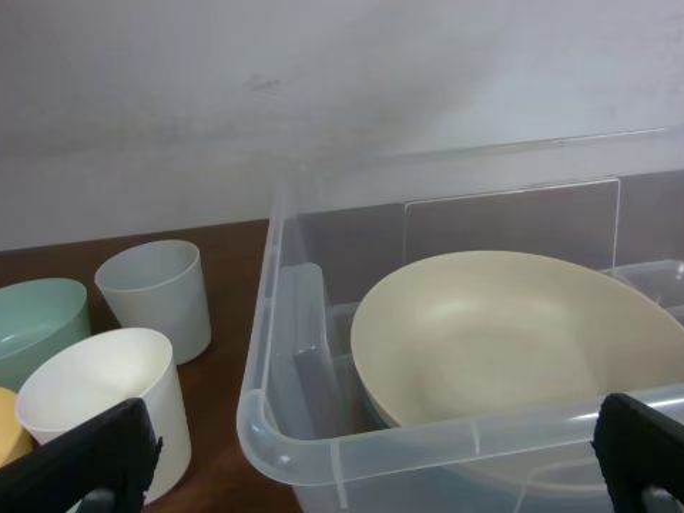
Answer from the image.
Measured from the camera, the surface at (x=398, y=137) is sixty centimetres away.
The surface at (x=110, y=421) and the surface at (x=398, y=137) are fifty-six centimetres apart.
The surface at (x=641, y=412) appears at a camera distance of eight centimetres.
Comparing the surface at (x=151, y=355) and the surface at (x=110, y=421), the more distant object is the surface at (x=151, y=355).
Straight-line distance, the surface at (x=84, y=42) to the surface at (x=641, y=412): sixty-three centimetres.
